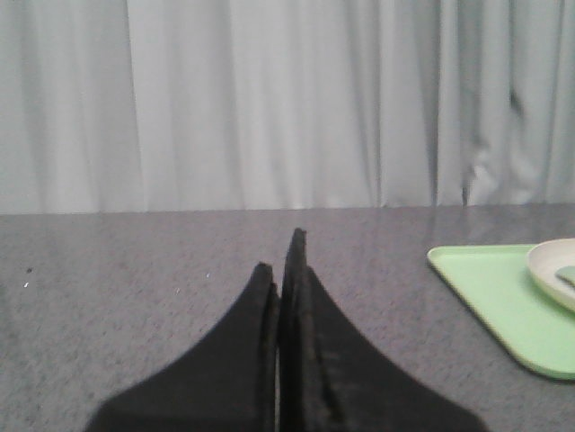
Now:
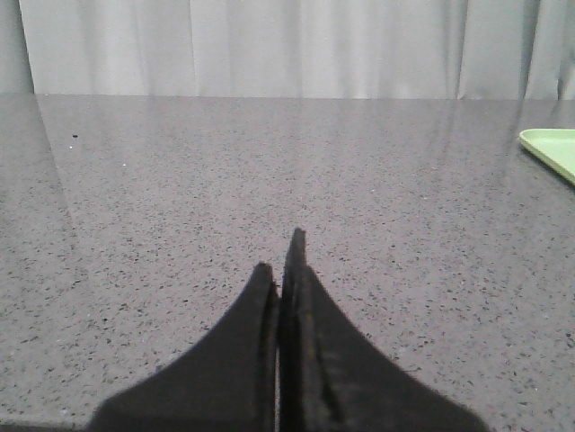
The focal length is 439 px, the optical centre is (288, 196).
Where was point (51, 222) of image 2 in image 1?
[14, 383]
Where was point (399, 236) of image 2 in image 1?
hidden
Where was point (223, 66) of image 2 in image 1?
[170, 183]
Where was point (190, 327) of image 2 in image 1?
out of view
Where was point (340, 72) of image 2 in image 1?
[278, 185]
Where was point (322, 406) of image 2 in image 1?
on the gripper
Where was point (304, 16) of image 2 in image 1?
[243, 140]
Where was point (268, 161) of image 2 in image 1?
[215, 291]
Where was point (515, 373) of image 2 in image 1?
out of view
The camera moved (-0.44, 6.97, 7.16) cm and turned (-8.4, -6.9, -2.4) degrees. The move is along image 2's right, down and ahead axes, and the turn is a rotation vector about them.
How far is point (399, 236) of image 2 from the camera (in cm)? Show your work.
Match in image 1: hidden, so can't triangulate
Depth by eye ≈ 32.2 cm
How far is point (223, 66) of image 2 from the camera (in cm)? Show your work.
Match in image 1: (170, 183)
Lens distortion: small
With the camera's turn undone = (170, 183) rotated by (8.4, 6.9, 2.4) degrees = (226, 115)
Disparity in y = 115 - 66 = 49 px
Pixels from centre = 115 - 196 = -81 px
Depth = (focal length * move down - pixels from centre * move ahead) / disparity = (439 * 6.97 - (-81) * 7.16) / 49 = (3059.83 - (-579.96)) / 49 = 3639.79 / 49 = 74.3 cm
